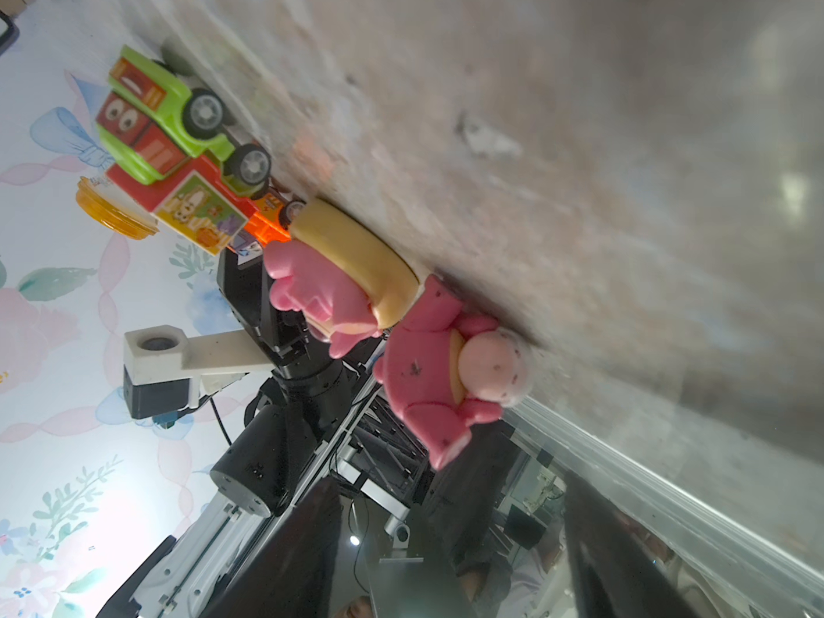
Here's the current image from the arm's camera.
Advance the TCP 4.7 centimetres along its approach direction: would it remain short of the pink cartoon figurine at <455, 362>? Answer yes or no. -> No
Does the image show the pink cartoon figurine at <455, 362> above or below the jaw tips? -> Above
